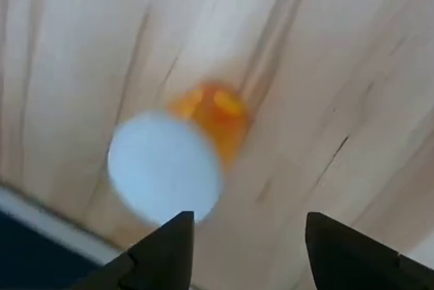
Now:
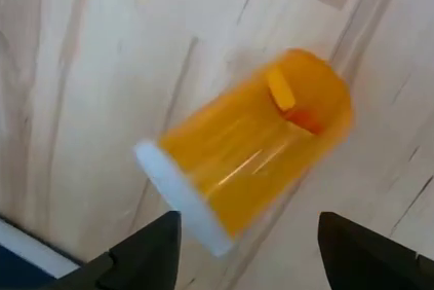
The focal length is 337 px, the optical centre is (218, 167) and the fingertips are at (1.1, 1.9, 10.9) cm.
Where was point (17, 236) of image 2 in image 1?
out of view
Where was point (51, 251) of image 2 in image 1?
[27, 203]
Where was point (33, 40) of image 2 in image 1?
[2, 1]
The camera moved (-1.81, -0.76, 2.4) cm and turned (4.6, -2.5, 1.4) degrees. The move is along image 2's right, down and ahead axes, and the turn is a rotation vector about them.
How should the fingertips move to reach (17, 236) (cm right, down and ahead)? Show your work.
In image 1: out of view, so can't triangulate
Depth by eye ~ 22.4 cm
Right of the camera = (x - centre x) * depth / focal length = (17 - 218) * 22.4 / 337 = -13.4 cm
Down from the camera = (y - centre y) * depth / focal length = (236 - 167) * 22.4 / 337 = 4.6 cm
Offset = (right, down, depth) - fingertips = (-13.4, 4.6, 22.4) - (1.1, 1.9, 10.9) = (-14.5, 2.7, 11.5) cm
Between the fingers? no
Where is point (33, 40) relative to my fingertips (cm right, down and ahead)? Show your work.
In image 1: (2, 1)
Lens distortion: small
Without the rotation = (2, 1) rotated by (-4.6, 2.5, -1.4) degrees = (26, 42)
Shift in x = 26 - 33 = -7 px, too small to triangulate
Depth by eye ~ 17.3 cm
Right of the camera = (x - centre x) * depth / focal length = (33 - 218) * 17.3 / 337 = -9.5 cm
Down from the camera = (y - centre y) * depth / focal length = (40 - 167) * 17.3 / 337 = -6.5 cm
Offset = (right, down, depth) - fingertips = (-9.5, -6.5, 17.3) - (1.1, 1.9, 10.9) = (-10.6, -8.4, 6.4) cm
Between the fingers? no
